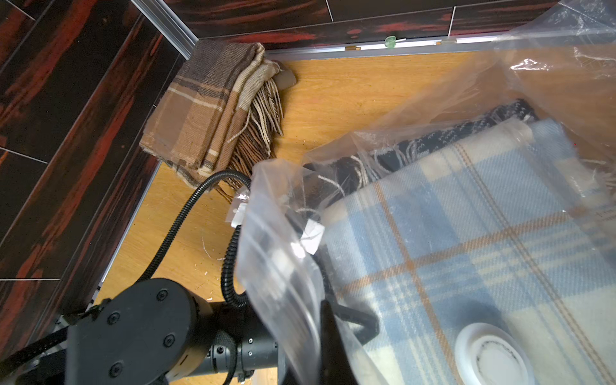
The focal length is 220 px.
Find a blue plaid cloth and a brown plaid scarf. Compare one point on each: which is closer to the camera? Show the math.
Blue plaid cloth: at (478, 237), depth ≈ 20.3 cm
Brown plaid scarf: at (212, 126), depth ≈ 38.2 cm
Compare the depths: 20.3 < 38.2
Closer to the camera: blue plaid cloth
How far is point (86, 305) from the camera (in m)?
0.55
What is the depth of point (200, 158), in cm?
37.6
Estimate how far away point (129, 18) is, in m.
0.51
